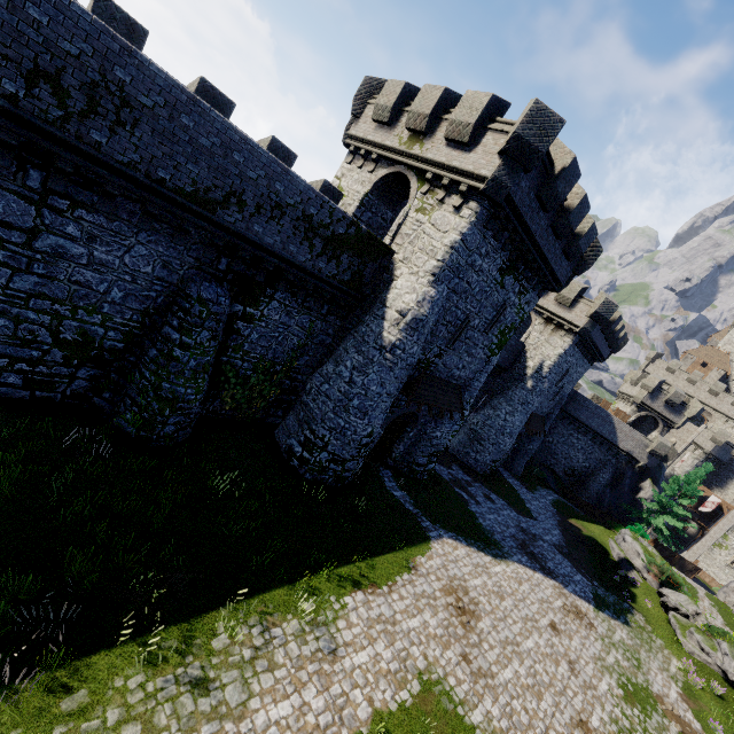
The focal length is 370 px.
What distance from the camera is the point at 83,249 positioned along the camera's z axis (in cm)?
1022

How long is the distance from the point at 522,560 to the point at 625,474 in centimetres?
2941

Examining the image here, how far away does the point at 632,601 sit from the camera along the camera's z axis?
81.9 feet

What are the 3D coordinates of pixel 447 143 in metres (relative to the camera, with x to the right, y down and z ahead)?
(3.34, -9.22, 15.17)

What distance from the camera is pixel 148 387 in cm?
1213

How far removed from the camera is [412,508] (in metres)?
19.5

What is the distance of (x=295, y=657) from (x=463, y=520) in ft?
48.9

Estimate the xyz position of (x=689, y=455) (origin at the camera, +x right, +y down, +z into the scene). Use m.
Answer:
(46.49, 12.80, 52.84)

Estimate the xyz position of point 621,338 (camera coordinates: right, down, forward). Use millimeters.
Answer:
(23188, -2565, 33500)

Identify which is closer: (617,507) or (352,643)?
(352,643)

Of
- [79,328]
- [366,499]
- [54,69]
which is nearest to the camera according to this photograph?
[54,69]

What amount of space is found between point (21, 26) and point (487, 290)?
1672cm

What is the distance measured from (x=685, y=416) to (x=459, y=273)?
44938 mm

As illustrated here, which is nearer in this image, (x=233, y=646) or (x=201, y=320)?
(x=233, y=646)

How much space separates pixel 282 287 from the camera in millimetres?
14414

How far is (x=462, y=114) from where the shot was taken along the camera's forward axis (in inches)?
565

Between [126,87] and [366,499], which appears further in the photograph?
[366,499]

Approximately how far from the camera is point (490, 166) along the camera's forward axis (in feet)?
45.0

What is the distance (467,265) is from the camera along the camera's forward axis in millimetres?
15656

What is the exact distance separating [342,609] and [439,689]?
3.53 metres

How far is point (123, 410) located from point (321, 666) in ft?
32.2

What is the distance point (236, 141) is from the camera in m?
10.5

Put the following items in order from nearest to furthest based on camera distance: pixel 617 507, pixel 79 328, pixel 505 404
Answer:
pixel 79 328 → pixel 505 404 → pixel 617 507
